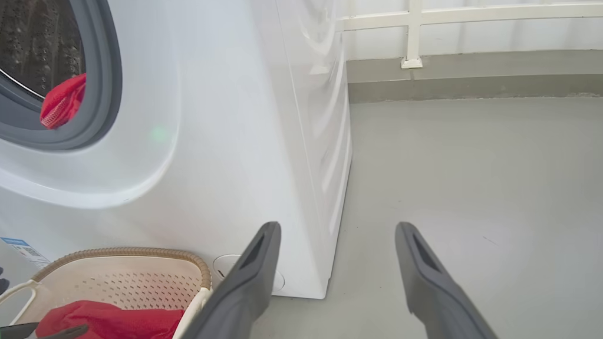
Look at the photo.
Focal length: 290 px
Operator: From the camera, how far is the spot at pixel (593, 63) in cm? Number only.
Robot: 89.2
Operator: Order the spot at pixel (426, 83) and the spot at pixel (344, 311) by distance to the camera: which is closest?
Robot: spot at pixel (344, 311)
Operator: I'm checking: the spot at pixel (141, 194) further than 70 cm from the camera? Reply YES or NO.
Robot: NO
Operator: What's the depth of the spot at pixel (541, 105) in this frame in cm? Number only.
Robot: 86.7
